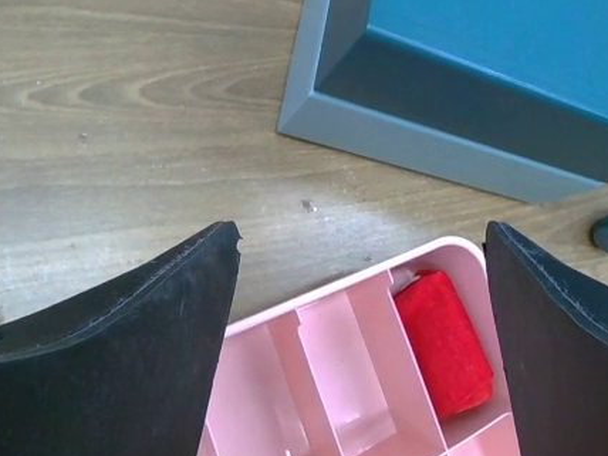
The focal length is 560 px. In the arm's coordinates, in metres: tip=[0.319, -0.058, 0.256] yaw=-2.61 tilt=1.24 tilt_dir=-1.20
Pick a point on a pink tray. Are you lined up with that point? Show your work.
Pink tray: at (318, 411)
Spot straight below the gripper: (215, 301)
Gap right in the picture ≈ 0.055 m
Gap up in the picture ≈ -0.062 m
Picture right, in the arm's axes = (cos(yaw), sin(yaw)) = (cos(-2.61), sin(-2.61)) = (-0.862, -0.507)
Picture up, in the arm's axes = (-sin(yaw), cos(yaw)) = (0.507, -0.862)
Move = gap right · picture right + gap up · picture up = 0.055 · (-0.862, -0.507) + (-0.062) · (0.507, -0.862) = (-0.079, 0.026) m
Target = tip + move = (0.319, -0.058) + (-0.079, 0.026) = (0.240, -0.032) m
Length of the move = √((-0.079)² + 0.026²) = 0.083 m
Lined up (within 0.02 m)? 0.083 ≥ 0.02, so no
